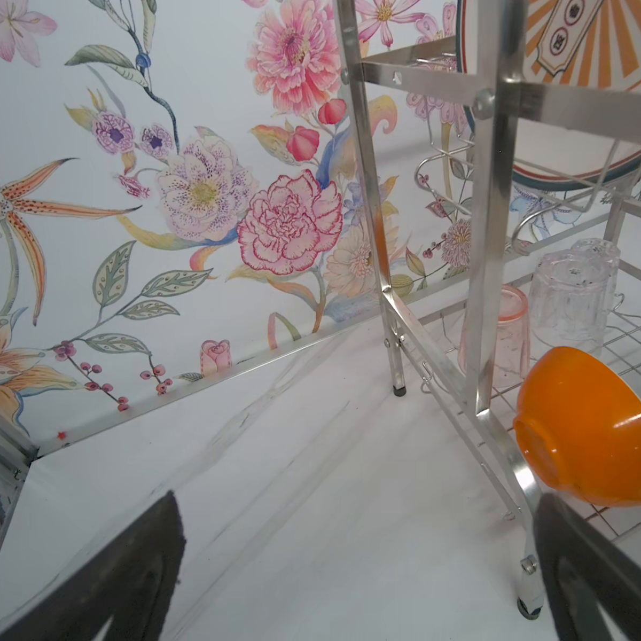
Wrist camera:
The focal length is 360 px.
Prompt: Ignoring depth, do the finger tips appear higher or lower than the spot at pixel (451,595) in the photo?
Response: higher

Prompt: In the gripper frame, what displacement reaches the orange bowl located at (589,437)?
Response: 0.156 m to the right, 0.089 m down, 0.116 m forward

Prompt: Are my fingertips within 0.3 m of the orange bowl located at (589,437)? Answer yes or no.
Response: yes

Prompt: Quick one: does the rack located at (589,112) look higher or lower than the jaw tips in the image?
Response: higher

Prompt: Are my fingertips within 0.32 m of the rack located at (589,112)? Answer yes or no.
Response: yes

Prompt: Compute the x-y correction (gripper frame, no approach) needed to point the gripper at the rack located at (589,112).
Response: 0.074 m to the right, 0.089 m up

